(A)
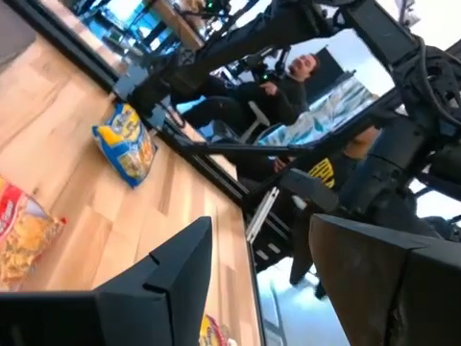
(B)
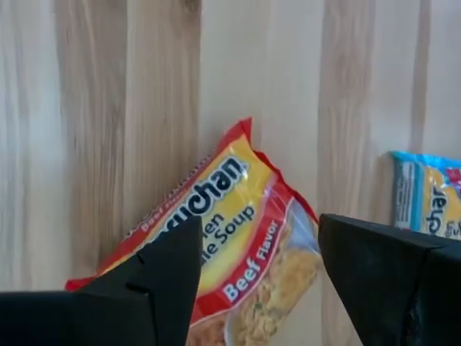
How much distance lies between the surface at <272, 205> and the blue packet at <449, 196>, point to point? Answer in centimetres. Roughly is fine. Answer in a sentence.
It's about 15 centimeters.
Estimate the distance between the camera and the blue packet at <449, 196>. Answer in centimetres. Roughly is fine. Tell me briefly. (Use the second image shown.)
24 centimeters, roughly.
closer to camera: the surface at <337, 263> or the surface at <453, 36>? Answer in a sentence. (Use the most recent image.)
It looks like the surface at <337, 263> is nearer.
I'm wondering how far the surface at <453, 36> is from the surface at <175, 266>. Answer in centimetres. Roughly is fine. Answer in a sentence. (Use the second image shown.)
The distance is about 32 centimeters.
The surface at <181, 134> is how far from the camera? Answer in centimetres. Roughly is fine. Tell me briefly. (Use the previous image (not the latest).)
Close to 74 centimeters.
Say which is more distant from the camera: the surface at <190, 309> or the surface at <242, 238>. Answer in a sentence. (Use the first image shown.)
The surface at <242, 238> is further.
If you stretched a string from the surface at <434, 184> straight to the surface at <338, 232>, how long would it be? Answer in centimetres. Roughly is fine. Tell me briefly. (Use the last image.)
About 19 centimeters.
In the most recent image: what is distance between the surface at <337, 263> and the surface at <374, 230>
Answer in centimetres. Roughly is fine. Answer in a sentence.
I'd say 2 centimeters.
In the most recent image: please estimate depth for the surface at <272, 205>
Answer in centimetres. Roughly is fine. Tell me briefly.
Roughly 19 centimeters from the viewpoint.
